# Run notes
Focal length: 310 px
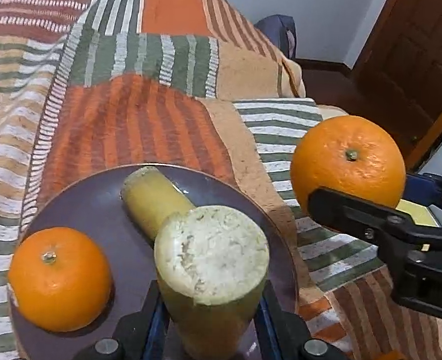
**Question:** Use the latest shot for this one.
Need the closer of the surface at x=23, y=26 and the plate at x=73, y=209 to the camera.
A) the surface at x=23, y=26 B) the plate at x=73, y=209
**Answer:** B

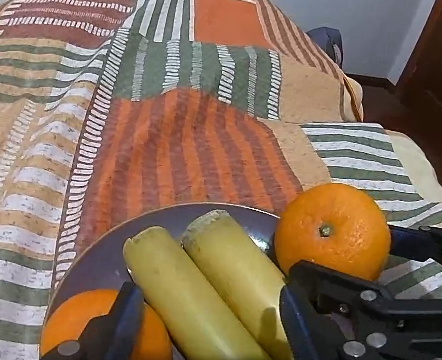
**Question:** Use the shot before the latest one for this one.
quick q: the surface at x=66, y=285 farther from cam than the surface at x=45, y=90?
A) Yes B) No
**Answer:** B

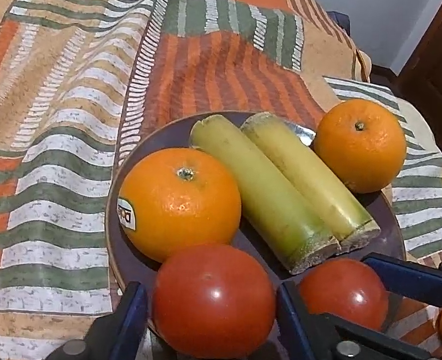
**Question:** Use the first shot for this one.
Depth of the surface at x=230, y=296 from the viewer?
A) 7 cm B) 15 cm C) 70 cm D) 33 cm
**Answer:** A

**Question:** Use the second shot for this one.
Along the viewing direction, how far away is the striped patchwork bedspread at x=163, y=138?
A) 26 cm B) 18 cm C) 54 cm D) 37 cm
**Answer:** A

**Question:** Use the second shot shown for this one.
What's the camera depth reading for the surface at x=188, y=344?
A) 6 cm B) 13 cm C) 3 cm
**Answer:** B

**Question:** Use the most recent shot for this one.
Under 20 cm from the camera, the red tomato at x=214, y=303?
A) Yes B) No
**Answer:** A

